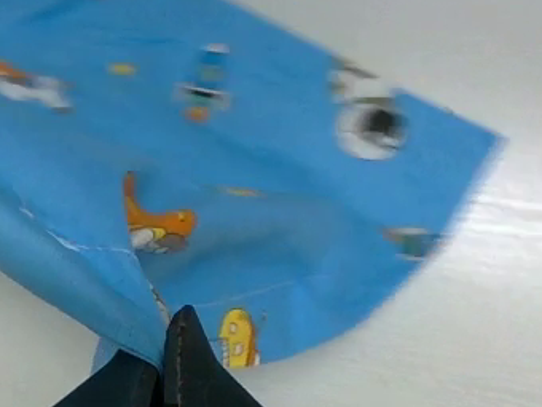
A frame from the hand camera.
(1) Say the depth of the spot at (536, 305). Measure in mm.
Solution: 347 mm or so.
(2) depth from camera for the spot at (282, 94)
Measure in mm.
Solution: Around 362 mm.
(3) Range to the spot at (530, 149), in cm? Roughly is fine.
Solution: 36 cm, roughly.
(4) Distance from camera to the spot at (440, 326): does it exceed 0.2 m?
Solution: yes
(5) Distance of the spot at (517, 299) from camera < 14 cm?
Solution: no
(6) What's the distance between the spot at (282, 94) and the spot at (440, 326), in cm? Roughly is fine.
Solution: The distance is about 15 cm.
